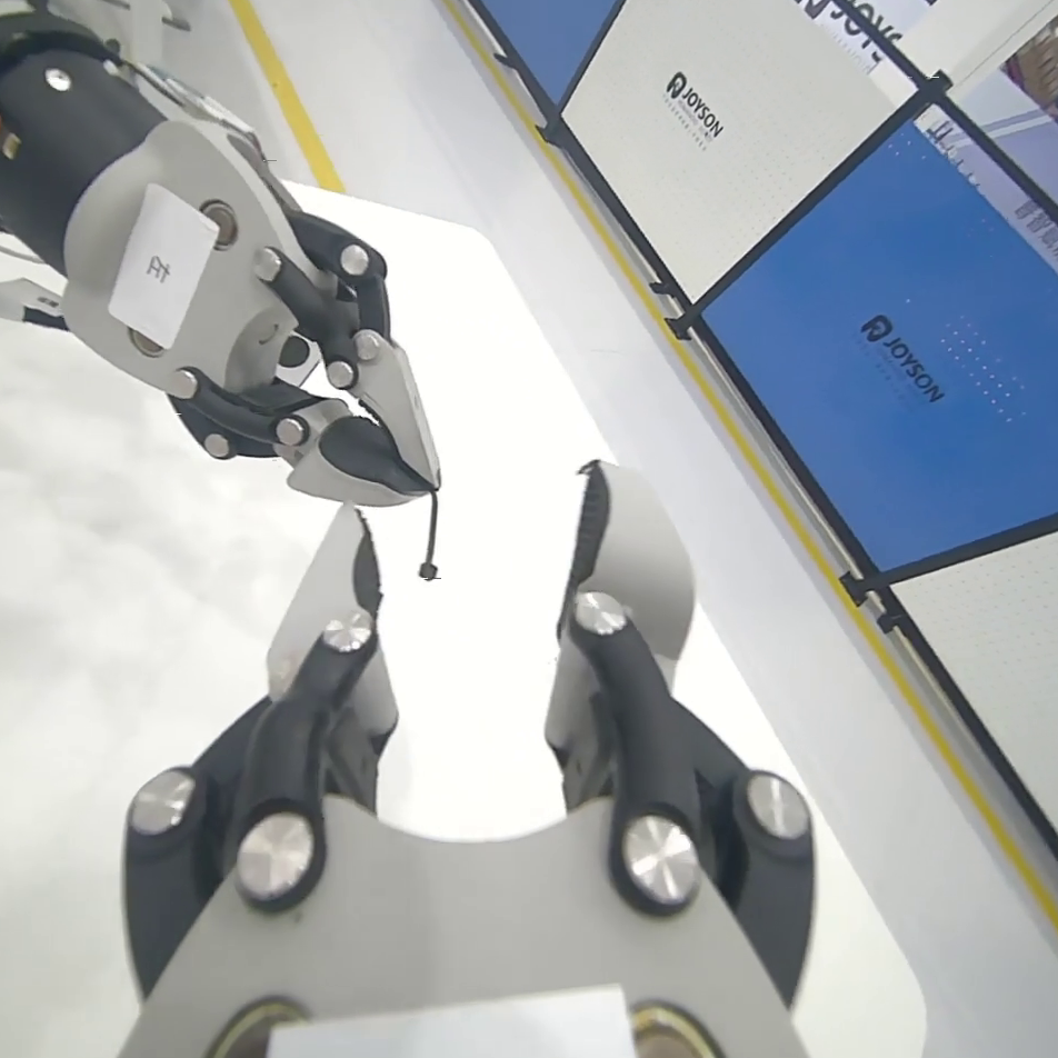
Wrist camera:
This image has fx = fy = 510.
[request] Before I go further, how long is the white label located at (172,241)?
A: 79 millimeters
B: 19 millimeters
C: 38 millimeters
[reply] C
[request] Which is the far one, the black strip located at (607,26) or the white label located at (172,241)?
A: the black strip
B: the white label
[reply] A
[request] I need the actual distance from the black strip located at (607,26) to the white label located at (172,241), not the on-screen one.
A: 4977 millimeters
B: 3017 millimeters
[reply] B
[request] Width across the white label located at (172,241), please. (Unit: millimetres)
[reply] 22 millimeters.
